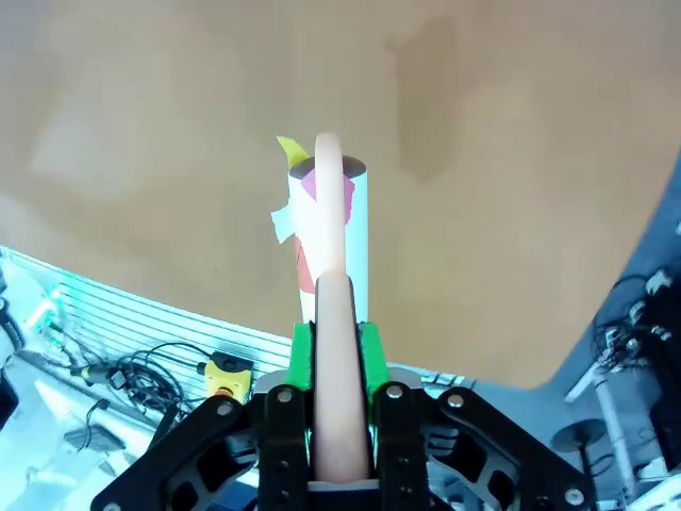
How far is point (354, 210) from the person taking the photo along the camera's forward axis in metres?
0.211

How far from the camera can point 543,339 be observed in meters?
0.422

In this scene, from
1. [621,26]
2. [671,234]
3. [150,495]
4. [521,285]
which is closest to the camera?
[150,495]

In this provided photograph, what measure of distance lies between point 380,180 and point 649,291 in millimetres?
1500

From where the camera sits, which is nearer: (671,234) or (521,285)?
(521,285)

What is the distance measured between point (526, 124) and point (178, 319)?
62.5 centimetres

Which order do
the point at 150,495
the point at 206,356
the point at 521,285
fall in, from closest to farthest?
the point at 150,495 < the point at 521,285 < the point at 206,356

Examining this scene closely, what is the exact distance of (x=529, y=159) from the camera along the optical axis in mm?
321

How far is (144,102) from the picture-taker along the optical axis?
0.357 meters

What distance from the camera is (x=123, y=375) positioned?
0.746m

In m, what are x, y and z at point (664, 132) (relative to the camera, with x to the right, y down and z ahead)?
(0.319, -0.128, 0.270)

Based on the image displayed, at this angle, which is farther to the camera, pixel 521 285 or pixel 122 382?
pixel 122 382

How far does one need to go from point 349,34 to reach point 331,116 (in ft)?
0.254

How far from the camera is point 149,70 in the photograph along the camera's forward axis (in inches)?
13.23

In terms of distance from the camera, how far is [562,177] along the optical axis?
322 millimetres

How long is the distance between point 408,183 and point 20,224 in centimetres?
61.8

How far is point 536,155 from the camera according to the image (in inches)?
12.50

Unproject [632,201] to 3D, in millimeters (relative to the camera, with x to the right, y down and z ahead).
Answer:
(299, -62, 316)

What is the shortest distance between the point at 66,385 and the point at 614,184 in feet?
4.182

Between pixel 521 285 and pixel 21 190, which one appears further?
pixel 21 190

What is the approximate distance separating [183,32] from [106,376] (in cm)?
73.9

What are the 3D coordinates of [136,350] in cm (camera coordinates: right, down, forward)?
(-43.0, 18.7, 72.7)

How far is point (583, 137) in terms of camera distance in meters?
0.298
